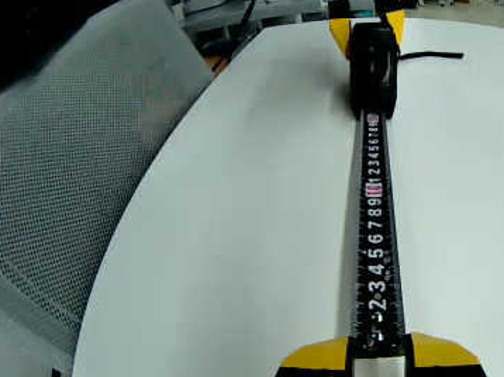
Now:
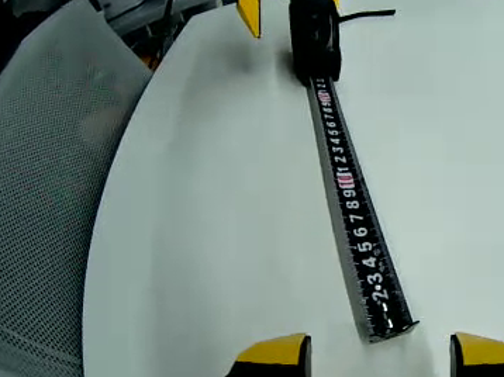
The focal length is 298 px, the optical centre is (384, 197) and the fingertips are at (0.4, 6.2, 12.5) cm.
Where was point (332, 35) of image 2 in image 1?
[390, 70]
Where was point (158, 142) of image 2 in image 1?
[206, 144]
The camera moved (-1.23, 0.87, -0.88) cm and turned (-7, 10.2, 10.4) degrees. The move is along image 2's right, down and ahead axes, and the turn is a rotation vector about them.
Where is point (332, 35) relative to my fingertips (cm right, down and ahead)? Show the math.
In image 1: (390, 70)
Lens distortion: too large to triangulate
Depth: about 24.3 cm
Right of the camera: about -4.8 cm
Down from the camera: about -14.9 cm
From the fingertips = (right, down, depth) - fingertips = (-4.8, -14.9, 24.3) - (0.4, 6.2, 12.5) = (-5.2, -21.1, 11.8) cm
Between the fingers? no
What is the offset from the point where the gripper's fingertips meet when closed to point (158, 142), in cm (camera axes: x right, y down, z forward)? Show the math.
In image 1: (206, 144)
Lens distortion: too large to triangulate
Depth: about 22.2 cm
Right of the camera: about -21.7 cm
Down from the camera: about -5.2 cm
From the fingertips = (right, down, depth) - fingertips = (-21.7, -5.2, 22.2) - (0.4, 6.2, 12.5) = (-22.1, -11.4, 9.7) cm
Between the fingers? no
